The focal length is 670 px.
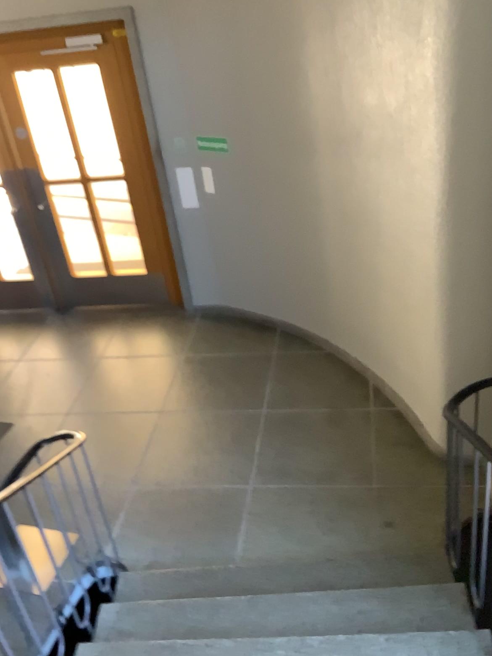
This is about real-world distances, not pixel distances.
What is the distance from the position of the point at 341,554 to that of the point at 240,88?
9.95 feet

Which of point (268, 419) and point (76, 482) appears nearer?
point (76, 482)

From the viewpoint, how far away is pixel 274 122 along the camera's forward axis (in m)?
4.46

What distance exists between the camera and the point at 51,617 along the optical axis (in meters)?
3.50

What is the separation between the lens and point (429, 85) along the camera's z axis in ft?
9.98

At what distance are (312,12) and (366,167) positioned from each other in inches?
36.4

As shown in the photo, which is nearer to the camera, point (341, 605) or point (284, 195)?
point (341, 605)

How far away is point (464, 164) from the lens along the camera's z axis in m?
3.03

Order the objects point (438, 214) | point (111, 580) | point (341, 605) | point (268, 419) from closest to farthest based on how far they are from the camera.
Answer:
point (341, 605) < point (438, 214) < point (111, 580) < point (268, 419)

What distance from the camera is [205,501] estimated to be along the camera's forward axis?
13.2 ft

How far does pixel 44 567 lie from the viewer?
2.62 m

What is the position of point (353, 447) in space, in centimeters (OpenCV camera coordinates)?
(67, 74, 421)

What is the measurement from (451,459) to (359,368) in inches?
81.8

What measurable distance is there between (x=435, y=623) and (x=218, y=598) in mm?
991

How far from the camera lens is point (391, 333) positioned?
4239mm

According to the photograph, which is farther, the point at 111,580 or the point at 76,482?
the point at 76,482

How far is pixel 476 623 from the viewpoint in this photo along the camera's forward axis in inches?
107

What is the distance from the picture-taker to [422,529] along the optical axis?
11.6 ft

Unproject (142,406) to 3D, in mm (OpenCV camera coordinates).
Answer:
(-729, 553, 4814)

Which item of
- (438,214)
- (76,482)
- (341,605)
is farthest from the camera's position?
(76,482)

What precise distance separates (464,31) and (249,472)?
270cm

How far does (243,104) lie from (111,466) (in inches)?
102

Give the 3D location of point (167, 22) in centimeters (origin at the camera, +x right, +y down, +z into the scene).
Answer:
(-56, -219, 474)
